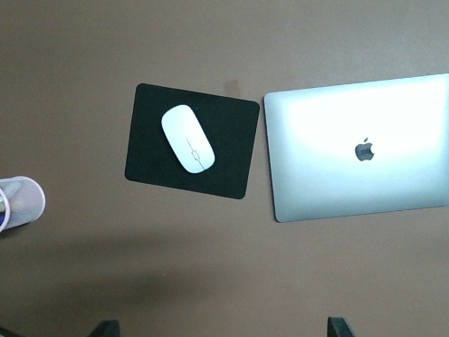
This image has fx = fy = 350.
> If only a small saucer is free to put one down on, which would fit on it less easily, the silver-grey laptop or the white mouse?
The silver-grey laptop.
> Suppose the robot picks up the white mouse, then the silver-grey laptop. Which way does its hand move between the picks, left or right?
Right.
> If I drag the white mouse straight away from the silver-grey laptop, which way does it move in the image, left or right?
Left.
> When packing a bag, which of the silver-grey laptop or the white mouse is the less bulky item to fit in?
The white mouse.
